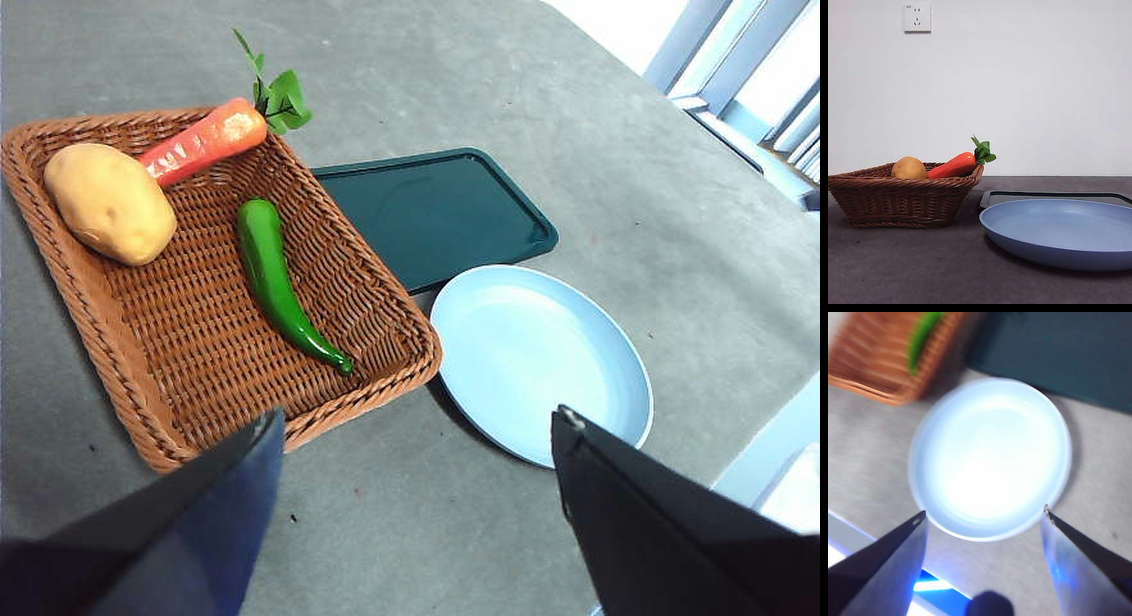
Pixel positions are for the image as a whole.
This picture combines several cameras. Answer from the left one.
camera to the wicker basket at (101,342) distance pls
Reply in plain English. Judging by eye, the wicker basket at (101,342) is 12.3 in from the camera.
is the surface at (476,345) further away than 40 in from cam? no
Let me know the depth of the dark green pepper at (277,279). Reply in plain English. In camera coordinates, the dark green pepper at (277,279) has a depth of 16.3 in.
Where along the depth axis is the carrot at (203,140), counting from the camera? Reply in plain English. The carrot at (203,140) sits 17.1 in from the camera.
